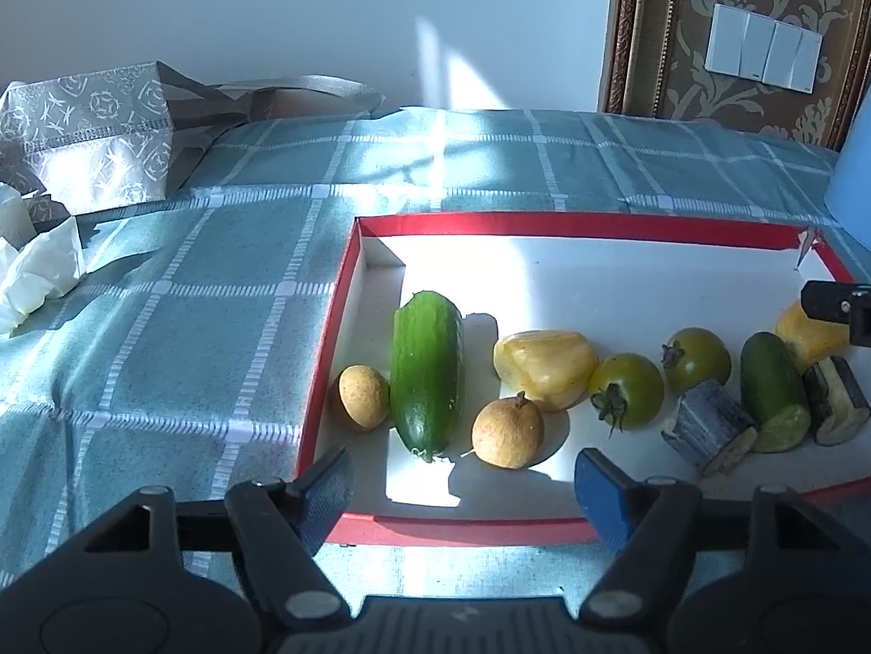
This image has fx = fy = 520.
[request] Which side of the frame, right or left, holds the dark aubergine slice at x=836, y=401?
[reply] right
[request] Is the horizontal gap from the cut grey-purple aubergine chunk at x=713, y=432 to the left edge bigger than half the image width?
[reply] yes
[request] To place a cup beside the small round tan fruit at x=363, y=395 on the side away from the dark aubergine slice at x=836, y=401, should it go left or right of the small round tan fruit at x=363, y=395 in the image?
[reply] left
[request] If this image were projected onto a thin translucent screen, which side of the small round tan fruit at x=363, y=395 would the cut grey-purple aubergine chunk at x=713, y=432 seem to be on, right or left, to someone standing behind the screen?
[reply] left
